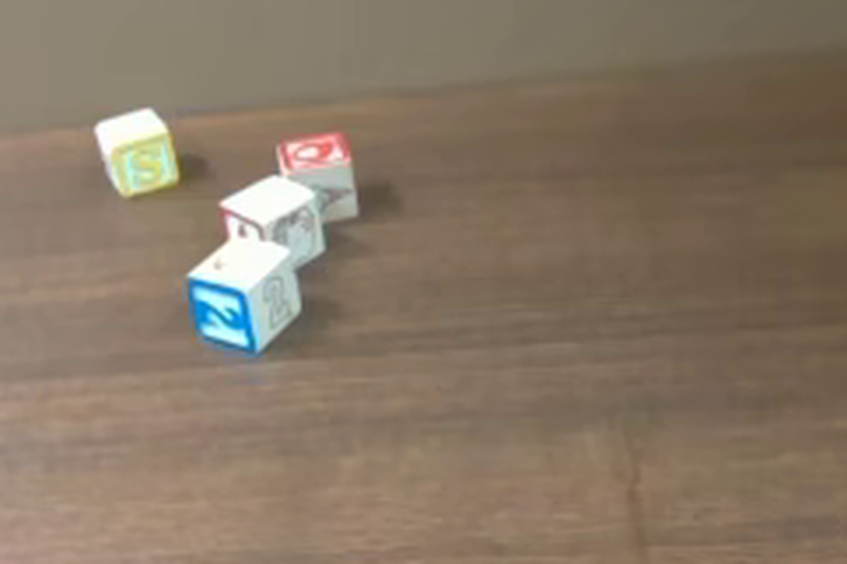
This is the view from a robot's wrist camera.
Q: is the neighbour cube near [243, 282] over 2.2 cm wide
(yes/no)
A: yes
